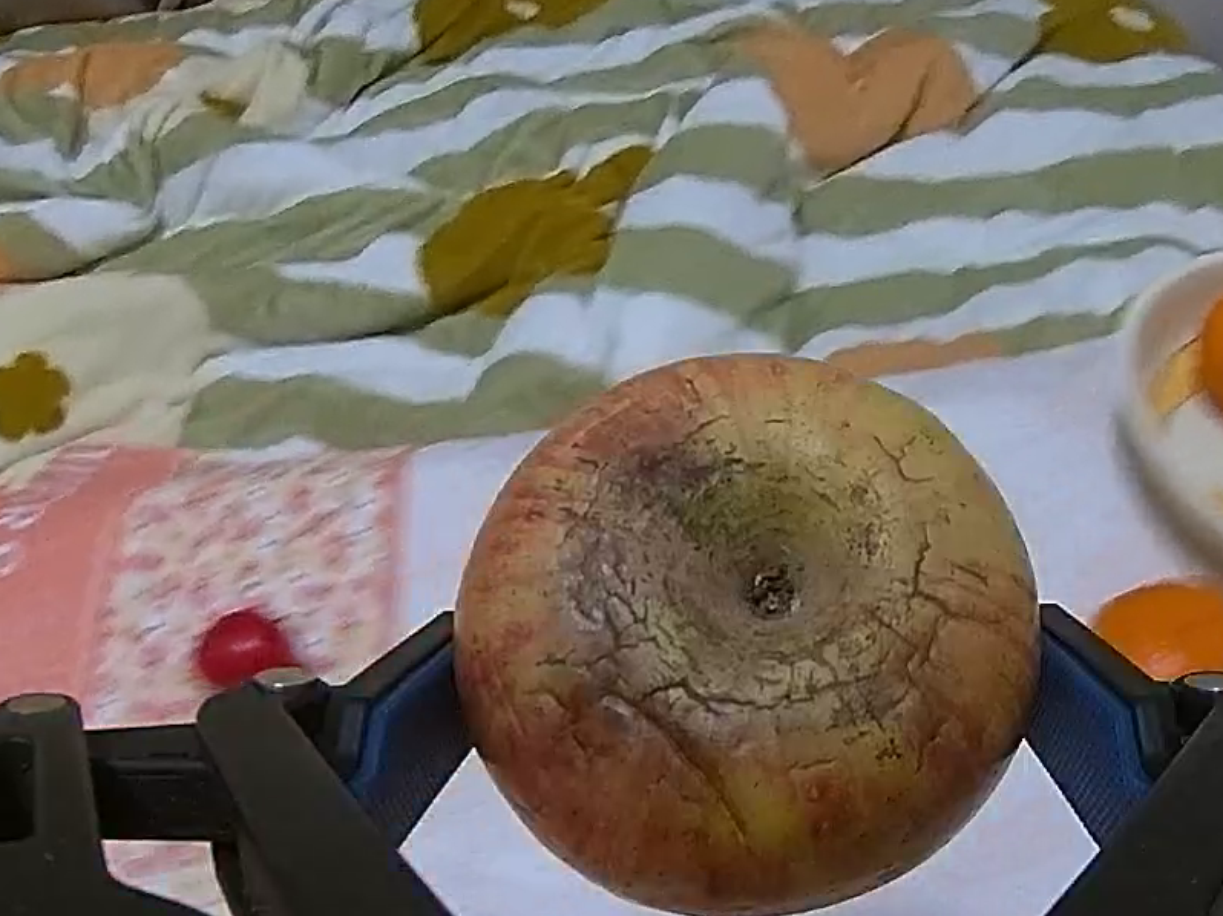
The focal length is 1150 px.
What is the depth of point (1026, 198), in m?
0.912
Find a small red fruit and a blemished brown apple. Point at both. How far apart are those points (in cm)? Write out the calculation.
Small red fruit: pixel (232, 641), depth ≈ 31.8 cm
Blemished brown apple: pixel (742, 647), depth ≈ 11.5 cm
Offset in the image plane ≈ 16.8 cm
Depth offset = 31.8 - 11.5 = 20.3 cm
Distance = sqrt(offset in the image plane^2 + depth offset^2) = sqrt(16.8^2 + 20.3^2) = 26.4 cm
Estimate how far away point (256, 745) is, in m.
0.089
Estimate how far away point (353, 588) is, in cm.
36.4
